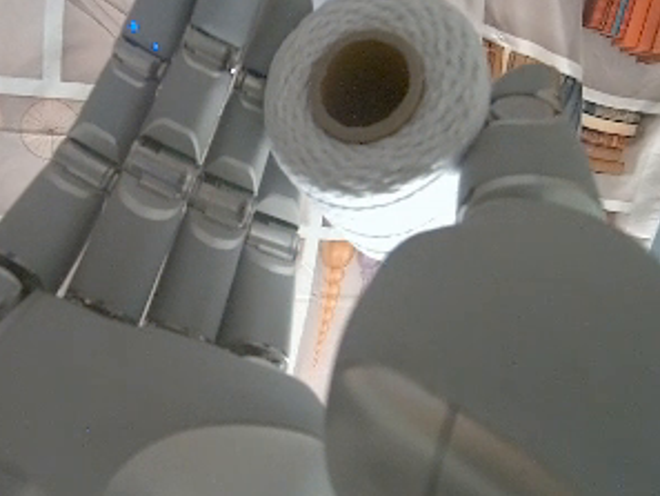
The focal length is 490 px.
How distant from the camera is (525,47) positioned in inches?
31.74

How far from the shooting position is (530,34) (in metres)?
0.803

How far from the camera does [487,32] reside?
0.763 m

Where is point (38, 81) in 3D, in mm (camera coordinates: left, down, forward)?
(304, -162, 455)

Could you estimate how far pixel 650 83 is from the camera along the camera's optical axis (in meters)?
0.957

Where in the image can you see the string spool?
(374, 98)

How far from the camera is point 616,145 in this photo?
964 millimetres

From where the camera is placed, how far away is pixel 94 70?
1.581 feet

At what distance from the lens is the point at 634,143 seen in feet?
3.206

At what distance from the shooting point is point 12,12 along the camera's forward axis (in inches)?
16.61

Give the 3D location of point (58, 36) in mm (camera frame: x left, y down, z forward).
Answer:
(280, -203, 452)
